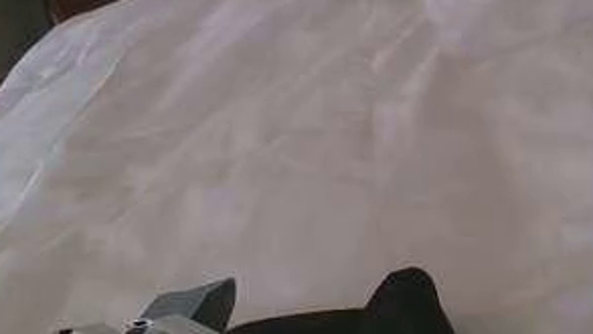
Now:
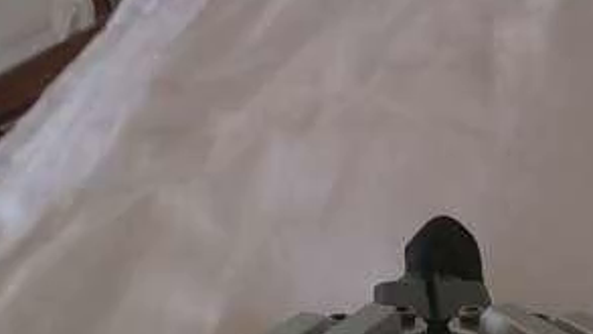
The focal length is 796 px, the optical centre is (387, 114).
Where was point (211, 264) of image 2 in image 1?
[145, 281]
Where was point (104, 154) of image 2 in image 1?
[25, 200]
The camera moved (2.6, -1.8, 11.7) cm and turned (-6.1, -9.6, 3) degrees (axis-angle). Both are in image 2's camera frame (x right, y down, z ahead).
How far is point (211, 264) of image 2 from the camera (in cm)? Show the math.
Same point in image 1: (145, 281)
Lens distortion: small
Corrected for the turn = (145, 281) rotated by (6.1, 9.6, -3) degrees = (294, 198)
Shift in x = 294 - 211 = 83 px
Pixels from centre = 294 - 387 = -93 px
Depth = (focal length * move right - pixels from centre * move ahead) / shift = (796 * 2.6 - (-93) * 11.7) / 83 = (2069.6 - (-1088.1)) / 83 = 3157.7 / 83 = 38.0 cm
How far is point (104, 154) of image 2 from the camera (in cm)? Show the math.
Same point in image 1: (25, 200)
Lens distortion: small
Corrected for the turn = (25, 200) rotated by (6.1, 9.6, -3) degrees = (180, 127)
Shift in x = 180 - 104 = 76 px
Pixels from centre = 180 - 387 = -207 px
Depth = (focal length * move right - pixels from centre * move ahead) / shift = (796 * 2.6 - (-207) * 11.7) / 76 = (2069.6 - (-2421.9)) / 76 = 4491.5 / 76 = 59.1 cm
